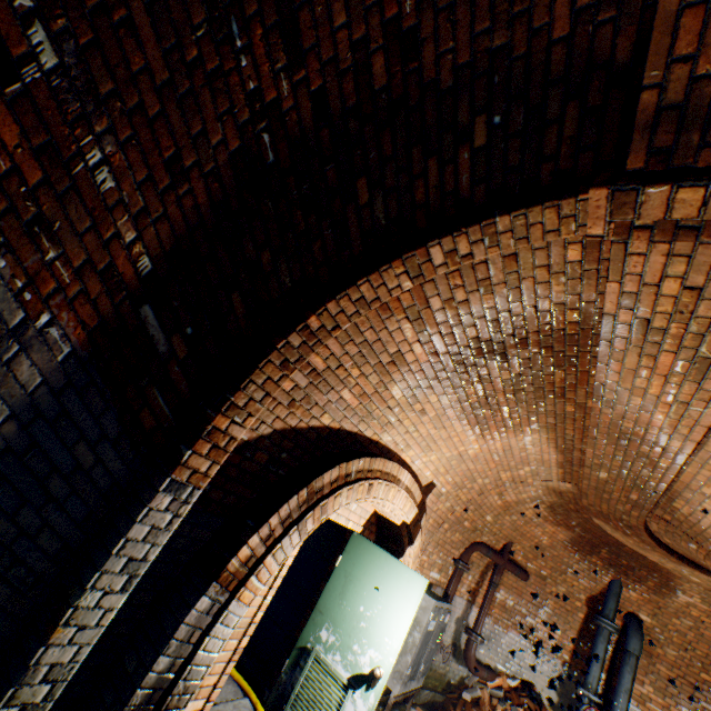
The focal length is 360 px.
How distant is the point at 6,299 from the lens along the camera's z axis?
153 cm

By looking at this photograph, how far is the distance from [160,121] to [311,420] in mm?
2216

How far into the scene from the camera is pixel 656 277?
203 centimetres

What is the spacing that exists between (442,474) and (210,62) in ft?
16.3

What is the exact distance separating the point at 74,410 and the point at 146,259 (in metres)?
0.85

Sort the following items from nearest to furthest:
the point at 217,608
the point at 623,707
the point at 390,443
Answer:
the point at 217,608, the point at 390,443, the point at 623,707

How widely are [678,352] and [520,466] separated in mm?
3517

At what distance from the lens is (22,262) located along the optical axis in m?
1.55

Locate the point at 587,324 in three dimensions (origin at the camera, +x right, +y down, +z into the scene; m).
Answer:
(1.78, -0.23, 2.73)

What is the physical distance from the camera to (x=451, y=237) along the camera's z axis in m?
2.20

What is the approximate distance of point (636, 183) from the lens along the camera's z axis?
68.9 inches

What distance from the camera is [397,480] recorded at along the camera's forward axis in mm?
4137

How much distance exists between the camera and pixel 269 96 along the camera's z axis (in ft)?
6.26

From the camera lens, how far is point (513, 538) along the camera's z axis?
7590 mm

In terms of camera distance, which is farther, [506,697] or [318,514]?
[506,697]

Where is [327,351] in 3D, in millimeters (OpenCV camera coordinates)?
(-219, -30, 2744)

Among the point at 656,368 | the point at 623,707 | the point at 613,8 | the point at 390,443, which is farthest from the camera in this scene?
the point at 623,707

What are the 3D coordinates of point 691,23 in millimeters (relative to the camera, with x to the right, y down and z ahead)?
(1390, -1372, 1471)

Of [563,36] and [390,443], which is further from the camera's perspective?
[390,443]

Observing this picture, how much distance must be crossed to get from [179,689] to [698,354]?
3.99 m

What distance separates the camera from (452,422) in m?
4.16

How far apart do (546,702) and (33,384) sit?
34.7 feet

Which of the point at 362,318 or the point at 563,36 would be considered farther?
the point at 362,318
